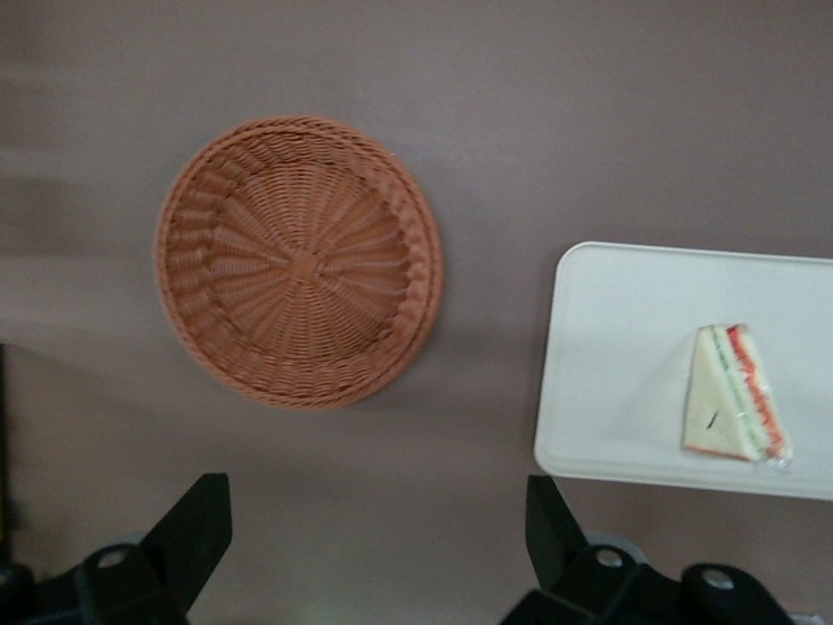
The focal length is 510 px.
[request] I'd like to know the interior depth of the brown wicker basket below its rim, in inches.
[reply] 1.8
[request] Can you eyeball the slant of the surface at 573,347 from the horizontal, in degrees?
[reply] 1
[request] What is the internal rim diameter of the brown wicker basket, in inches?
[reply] 10.7
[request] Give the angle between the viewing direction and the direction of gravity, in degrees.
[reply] 11
